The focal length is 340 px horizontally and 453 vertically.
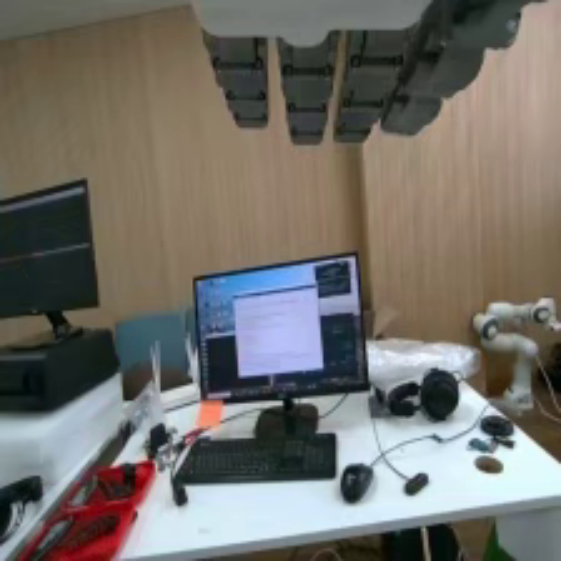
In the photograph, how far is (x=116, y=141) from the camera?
2.771 metres

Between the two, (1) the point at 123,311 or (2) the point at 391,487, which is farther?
(1) the point at 123,311

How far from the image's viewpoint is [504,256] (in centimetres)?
264.9

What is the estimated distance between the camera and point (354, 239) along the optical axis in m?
2.757

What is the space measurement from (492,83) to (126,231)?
2.981 m

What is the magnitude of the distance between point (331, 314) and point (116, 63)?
102.53 inches

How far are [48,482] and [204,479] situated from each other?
18.32 inches

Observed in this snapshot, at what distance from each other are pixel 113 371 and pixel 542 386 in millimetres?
3129

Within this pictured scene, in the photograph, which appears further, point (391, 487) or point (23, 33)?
point (23, 33)

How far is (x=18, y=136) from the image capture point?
2.745m

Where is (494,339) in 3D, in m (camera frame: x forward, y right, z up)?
(2.384, 1.472, -0.316)

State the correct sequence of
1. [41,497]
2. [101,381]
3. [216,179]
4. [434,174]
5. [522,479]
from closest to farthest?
1. [522,479]
2. [41,497]
3. [101,381]
4. [434,174]
5. [216,179]

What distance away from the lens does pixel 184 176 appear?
108.82 inches

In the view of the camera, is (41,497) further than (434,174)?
No

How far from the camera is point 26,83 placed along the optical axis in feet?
8.828

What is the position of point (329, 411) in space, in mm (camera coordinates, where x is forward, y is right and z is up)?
(1121, 147, -327)

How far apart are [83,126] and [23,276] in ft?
6.386

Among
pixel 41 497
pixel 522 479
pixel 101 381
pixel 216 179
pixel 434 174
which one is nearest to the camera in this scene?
pixel 522 479

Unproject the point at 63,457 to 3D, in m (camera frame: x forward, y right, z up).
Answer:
(1.015, -0.658, -0.400)

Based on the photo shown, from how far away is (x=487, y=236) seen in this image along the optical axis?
8.651 feet

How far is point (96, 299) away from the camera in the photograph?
3.666ft

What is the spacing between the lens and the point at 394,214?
2489 millimetres

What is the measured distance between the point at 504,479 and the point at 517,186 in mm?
2416
